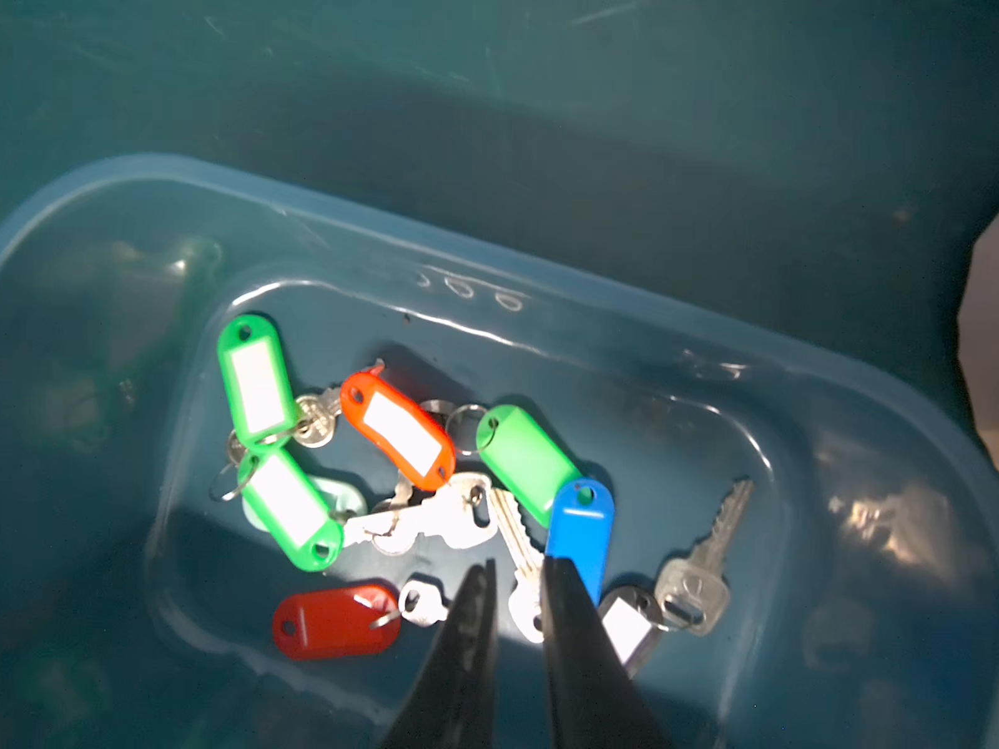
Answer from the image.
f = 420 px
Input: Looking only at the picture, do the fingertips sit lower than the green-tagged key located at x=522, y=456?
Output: Yes.
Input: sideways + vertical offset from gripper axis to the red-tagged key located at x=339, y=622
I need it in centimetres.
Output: Left 6.7 centimetres / down 5.9 centimetres.
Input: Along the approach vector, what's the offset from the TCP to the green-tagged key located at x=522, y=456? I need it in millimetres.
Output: 57 millimetres.
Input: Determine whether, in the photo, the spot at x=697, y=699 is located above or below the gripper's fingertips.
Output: Below.
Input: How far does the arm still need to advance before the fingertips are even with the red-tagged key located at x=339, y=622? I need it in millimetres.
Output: 35 millimetres.
